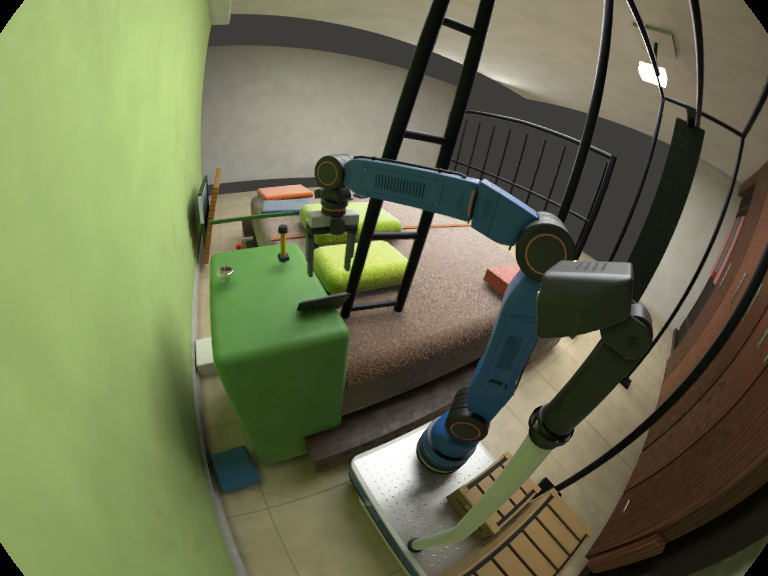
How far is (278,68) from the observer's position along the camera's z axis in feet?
12.26

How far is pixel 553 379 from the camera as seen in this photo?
1.74m

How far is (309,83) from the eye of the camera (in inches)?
165.42

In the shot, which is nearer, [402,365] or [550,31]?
[402,365]

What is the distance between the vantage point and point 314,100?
14.654ft

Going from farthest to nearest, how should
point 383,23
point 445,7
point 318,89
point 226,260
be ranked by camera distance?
point 318,89
point 383,23
point 226,260
point 445,7

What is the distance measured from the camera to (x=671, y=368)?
1573mm

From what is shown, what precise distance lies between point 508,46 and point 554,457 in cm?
400.0

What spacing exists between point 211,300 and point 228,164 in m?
4.95

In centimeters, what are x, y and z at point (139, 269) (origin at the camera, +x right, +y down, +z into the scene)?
(-86.9, -6.6, 71.6)

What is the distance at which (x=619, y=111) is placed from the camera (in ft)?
8.22

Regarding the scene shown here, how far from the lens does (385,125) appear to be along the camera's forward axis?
18.053 feet

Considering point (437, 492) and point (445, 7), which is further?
point (437, 492)

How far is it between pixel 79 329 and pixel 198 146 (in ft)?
10.13

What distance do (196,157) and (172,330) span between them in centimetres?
227.3

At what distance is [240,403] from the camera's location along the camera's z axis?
2.315 ft

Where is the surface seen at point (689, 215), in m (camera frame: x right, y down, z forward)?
(4.731, -1.123, 2.291)

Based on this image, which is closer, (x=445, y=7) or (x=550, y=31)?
(x=445, y=7)

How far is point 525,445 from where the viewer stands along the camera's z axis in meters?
0.27

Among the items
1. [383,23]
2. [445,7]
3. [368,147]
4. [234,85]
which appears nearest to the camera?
[445,7]

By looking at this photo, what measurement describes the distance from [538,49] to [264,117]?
4.61 metres

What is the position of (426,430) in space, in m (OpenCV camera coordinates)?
(0.154, 0.516, 0.907)

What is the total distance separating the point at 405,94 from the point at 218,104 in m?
5.11
